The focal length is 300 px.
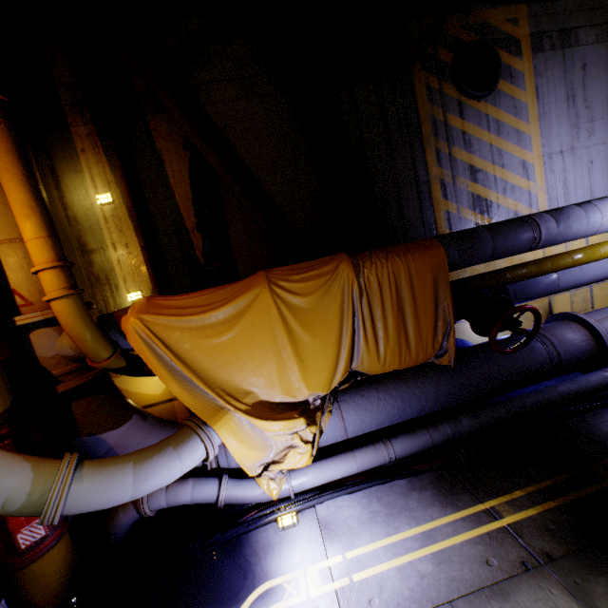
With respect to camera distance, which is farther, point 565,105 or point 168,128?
point 565,105

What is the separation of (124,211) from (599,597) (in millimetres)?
5893

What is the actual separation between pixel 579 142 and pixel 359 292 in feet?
16.8

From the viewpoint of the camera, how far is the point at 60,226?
4.13 meters

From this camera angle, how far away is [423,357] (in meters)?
3.94

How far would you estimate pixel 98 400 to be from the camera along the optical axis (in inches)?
133

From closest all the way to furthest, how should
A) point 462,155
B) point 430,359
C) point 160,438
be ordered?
point 160,438 → point 430,359 → point 462,155

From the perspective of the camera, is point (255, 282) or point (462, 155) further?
point (462, 155)

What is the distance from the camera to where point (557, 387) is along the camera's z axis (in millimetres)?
3760

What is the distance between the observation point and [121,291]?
171 inches

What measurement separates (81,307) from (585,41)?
830 cm

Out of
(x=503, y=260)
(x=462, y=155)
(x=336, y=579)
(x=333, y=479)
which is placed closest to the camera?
(x=336, y=579)

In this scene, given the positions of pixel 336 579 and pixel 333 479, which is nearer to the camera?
pixel 336 579

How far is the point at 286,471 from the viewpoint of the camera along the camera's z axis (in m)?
3.32

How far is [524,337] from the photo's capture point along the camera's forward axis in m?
4.04

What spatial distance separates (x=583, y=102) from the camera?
5.13 meters

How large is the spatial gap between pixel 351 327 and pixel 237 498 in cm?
219

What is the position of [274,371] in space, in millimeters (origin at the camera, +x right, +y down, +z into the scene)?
(-338, 768, 3436)

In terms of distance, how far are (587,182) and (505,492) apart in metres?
5.52

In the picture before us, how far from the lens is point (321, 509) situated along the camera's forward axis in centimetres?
314

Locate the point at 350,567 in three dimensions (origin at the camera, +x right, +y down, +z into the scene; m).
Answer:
(0.38, 2.17, 2.51)

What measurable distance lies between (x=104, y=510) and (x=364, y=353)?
12.7 feet

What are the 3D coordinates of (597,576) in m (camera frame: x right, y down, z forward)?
(2.01, 1.86, 2.08)
